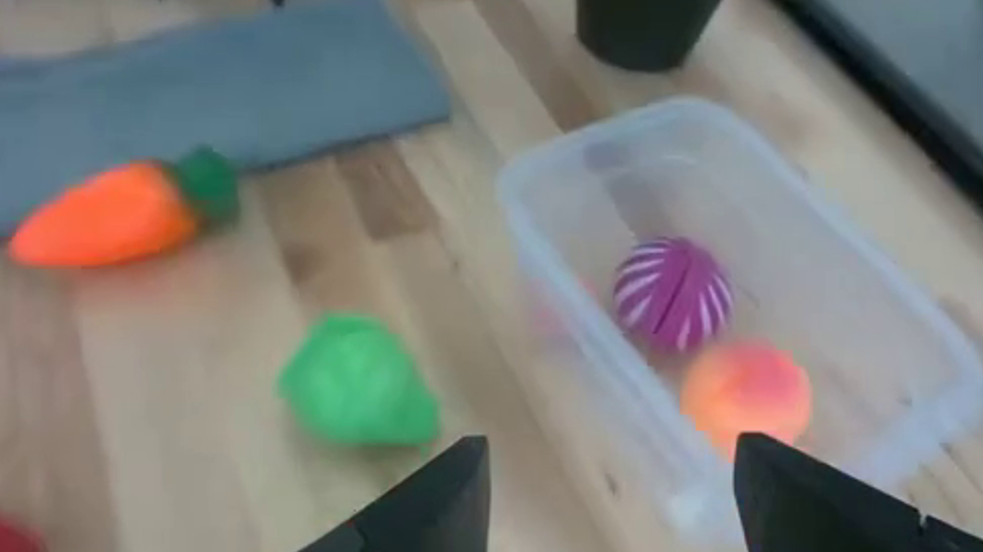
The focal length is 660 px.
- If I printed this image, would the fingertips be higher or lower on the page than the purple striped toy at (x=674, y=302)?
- lower
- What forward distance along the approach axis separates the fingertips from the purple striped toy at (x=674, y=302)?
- 18.7 cm
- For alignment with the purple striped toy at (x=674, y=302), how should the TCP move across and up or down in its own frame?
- 4.3 cm right, then 3.0 cm down
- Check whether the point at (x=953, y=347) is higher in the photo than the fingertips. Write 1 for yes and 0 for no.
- 1
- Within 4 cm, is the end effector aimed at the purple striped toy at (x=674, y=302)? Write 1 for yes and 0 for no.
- 0
